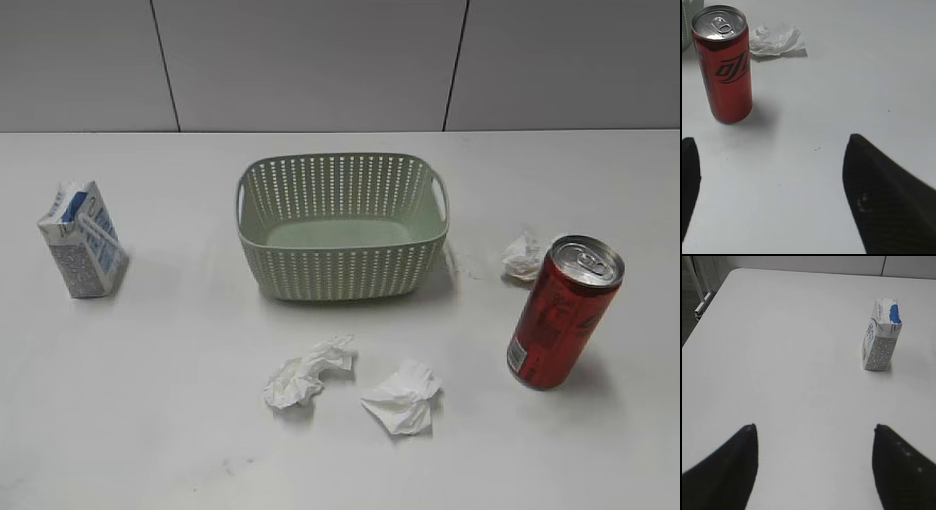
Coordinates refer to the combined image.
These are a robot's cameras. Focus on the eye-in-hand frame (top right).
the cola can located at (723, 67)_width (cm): 5.4
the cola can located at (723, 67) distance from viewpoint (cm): 30.0
